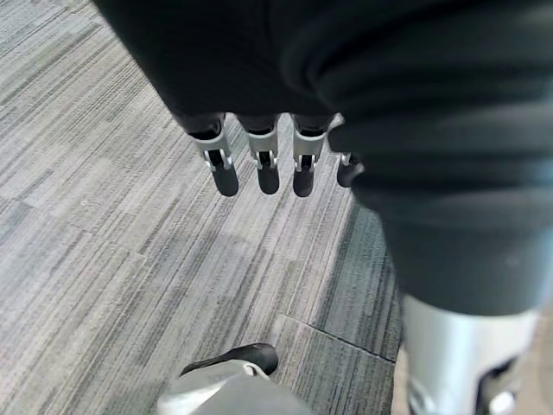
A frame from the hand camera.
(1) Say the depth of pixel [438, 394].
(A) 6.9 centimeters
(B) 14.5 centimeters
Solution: A
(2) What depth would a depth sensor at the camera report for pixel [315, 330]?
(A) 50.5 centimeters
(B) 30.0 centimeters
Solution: A
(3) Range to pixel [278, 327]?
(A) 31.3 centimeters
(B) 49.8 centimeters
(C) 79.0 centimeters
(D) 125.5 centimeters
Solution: B
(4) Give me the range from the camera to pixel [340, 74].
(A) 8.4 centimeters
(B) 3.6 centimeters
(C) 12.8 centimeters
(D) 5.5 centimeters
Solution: D
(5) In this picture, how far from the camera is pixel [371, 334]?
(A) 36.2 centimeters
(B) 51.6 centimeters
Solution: B
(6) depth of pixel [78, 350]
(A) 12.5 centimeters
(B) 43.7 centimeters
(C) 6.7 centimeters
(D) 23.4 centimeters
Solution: B
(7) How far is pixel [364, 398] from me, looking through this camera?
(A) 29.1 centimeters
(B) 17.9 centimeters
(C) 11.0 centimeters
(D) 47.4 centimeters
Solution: D
